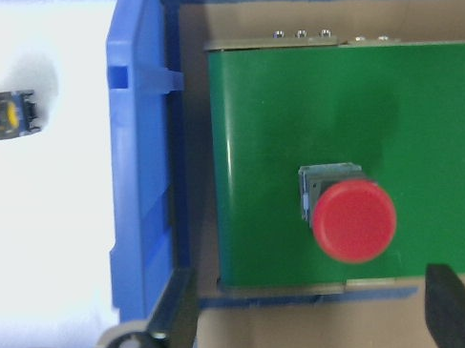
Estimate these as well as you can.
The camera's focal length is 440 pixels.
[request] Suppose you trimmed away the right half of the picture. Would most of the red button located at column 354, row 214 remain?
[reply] No
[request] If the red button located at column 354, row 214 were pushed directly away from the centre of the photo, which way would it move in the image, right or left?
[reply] Right
